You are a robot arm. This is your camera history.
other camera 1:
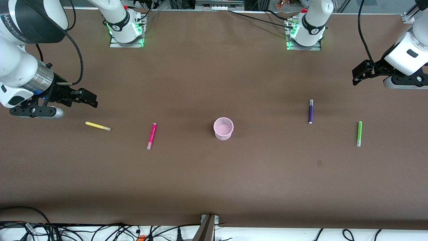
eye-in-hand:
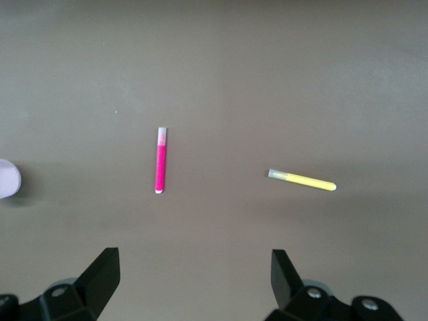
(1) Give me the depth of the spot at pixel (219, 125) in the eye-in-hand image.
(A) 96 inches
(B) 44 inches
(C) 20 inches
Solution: C
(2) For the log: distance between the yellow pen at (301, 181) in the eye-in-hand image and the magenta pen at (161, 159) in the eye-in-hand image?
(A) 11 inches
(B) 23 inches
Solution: A
